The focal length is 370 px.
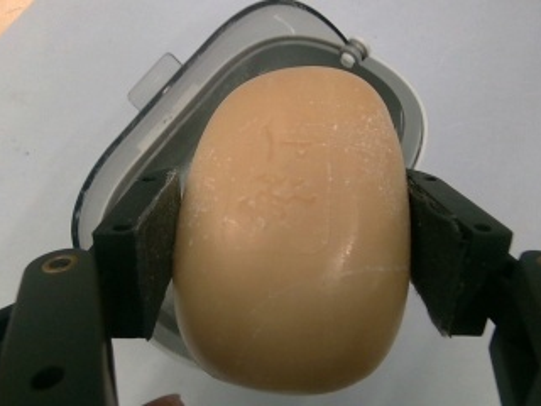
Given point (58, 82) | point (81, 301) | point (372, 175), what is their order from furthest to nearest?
point (58, 82)
point (372, 175)
point (81, 301)

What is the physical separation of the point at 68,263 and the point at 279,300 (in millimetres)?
44

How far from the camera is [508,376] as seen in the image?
0.07 m

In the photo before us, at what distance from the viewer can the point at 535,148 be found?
0.609ft

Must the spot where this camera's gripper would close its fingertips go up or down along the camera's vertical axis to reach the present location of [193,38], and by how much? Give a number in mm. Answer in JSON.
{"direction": "up", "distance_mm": 81}

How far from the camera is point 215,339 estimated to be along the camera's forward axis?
81 mm

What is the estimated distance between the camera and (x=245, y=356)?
0.08 meters

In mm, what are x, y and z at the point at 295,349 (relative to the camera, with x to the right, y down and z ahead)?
(5, 31, 77)

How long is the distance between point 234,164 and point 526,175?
165mm

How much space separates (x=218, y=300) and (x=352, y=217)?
0.113 ft

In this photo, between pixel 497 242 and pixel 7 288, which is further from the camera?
pixel 7 288

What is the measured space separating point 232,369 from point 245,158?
48 mm

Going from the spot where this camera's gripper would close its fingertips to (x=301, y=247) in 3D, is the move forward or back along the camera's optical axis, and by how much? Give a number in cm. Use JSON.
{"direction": "back", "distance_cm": 3.0}

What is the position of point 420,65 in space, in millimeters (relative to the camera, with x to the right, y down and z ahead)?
(78, -72, 193)

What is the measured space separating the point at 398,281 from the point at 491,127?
143mm

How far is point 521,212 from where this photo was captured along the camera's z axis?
180 mm

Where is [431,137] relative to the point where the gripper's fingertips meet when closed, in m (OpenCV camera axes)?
(0.079, -0.028, 0.078)

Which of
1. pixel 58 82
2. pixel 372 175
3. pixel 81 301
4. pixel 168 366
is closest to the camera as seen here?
pixel 81 301

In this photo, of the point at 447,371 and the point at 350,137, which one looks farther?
the point at 447,371

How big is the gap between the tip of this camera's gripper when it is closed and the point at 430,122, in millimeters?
117

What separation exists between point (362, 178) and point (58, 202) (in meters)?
0.15

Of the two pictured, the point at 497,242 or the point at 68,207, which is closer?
the point at 497,242

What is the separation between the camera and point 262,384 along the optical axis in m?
0.08

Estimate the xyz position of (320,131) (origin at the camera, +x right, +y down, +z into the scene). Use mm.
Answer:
(12, -17, 87)

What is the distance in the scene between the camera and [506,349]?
0.07 metres

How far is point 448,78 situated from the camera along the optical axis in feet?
0.63

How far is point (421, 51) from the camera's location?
0.19m
